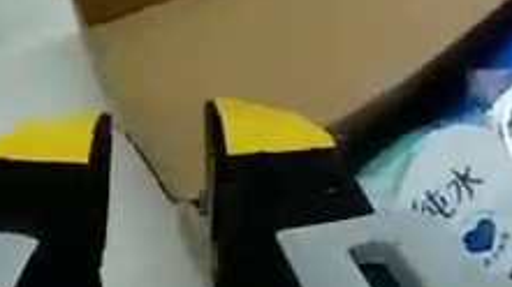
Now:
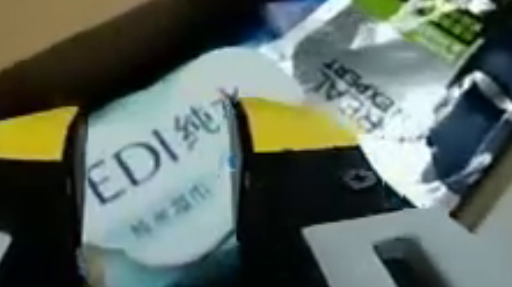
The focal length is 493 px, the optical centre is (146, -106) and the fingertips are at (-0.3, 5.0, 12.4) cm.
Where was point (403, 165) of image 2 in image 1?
out of view
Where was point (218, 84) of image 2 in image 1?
[449, 165]
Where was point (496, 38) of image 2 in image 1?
out of view
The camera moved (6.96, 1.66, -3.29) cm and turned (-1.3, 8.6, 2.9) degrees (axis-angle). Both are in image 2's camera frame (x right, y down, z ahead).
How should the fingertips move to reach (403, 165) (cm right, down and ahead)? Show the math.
In image 1: out of view, so can't triangulate
Depth ~ 15.2 cm
Right of the camera ~ 10.1 cm
Down from the camera ~ 10.6 cm
Offset = (right, down, depth) - fingertips = (10.1, 10.6, 15.2) - (-0.3, 5.0, 12.4) = (10.4, 5.6, 2.8) cm
Would the fingertips close on that exact spot? no
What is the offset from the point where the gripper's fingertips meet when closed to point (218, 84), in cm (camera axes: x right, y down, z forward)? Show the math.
In image 1: (449, 165)
Lens distortion: too large to triangulate
Depth ~ 19.4 cm
Right of the camera ~ 3.0 cm
Down from the camera ~ 8.0 cm
Offset = (right, down, depth) - fingertips = (3.0, 8.0, 19.4) - (-0.3, 5.0, 12.4) = (3.3, 3.0, 7.0) cm
Would the fingertips close on that exact spot? no
